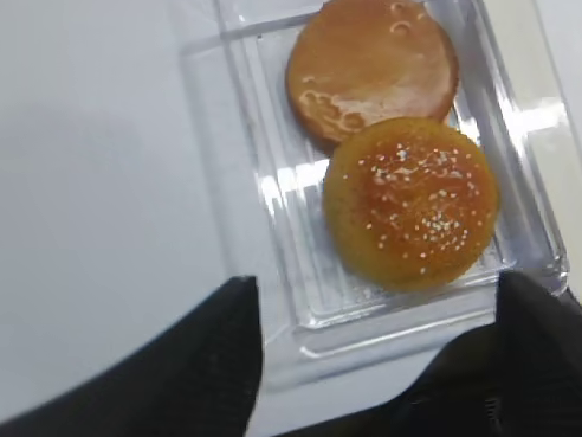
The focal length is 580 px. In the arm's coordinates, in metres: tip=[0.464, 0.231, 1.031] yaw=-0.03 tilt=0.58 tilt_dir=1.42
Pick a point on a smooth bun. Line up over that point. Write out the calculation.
Smooth bun: pixel (372, 68)
Spot straight below the gripper: (344, 327)
Gap right in the picture ≈ 0.014 m
Gap up in the picture ≈ 0.140 m
Picture right, in the arm's axes = (cos(yaw), sin(yaw)) = (cos(-0.03), sin(-0.03)) = (1.000, -0.030)
Picture up, in the arm's axes = (-sin(yaw), cos(yaw)) = (0.030, 1.000)
Move = gap right × picture right + gap up × picture up = 0.014 × (1.000, -0.030) + 0.140 × (0.030, 1.000) = (0.018, 0.140) m
Target = tip + move = (0.464, 0.231) + (0.018, 0.140) = (0.482, 0.371) m
Length of the move = √(0.018² + 0.140²) = 0.141 m
Lined up before moving (within 0.02 m)? 0.141 ≥ 0.02, so no
